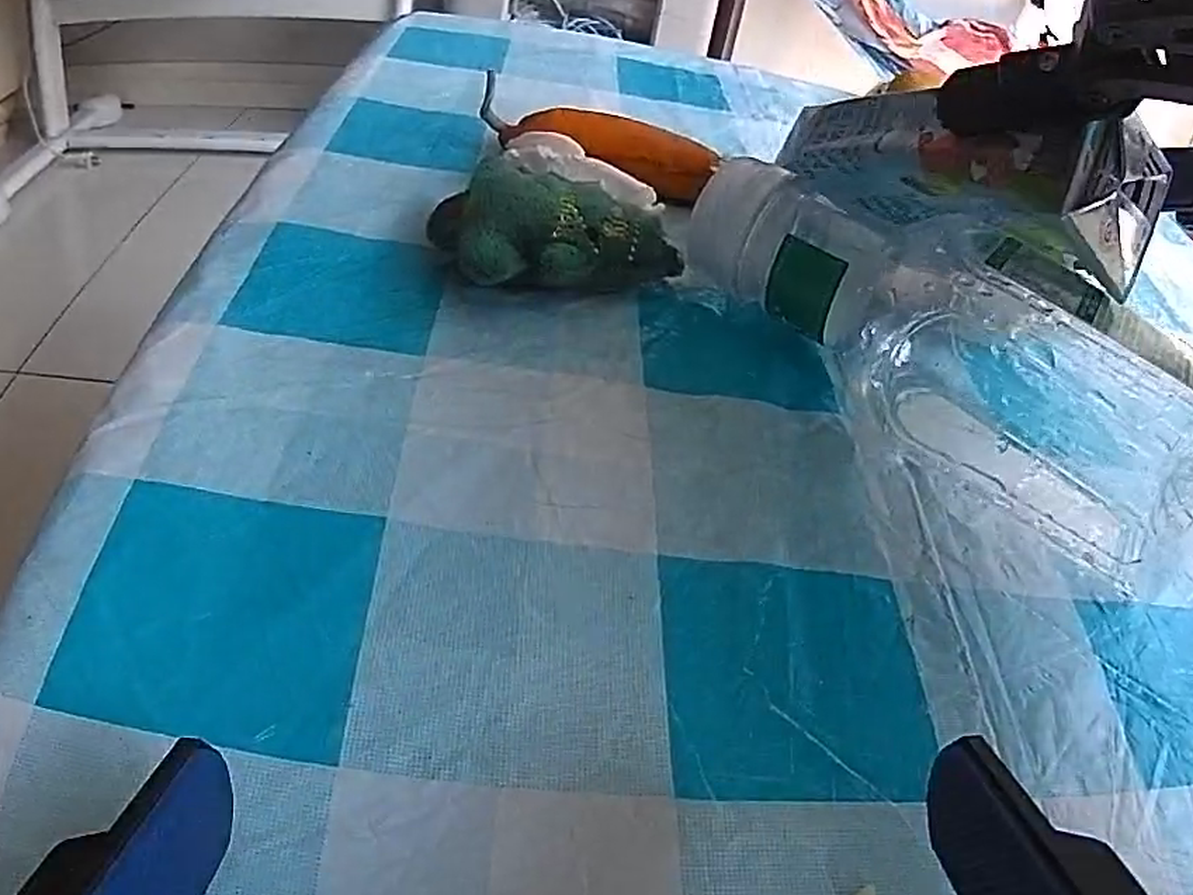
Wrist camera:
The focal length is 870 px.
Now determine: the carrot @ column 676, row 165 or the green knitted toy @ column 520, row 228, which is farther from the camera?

carrot

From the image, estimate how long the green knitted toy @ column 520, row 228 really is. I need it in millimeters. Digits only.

67

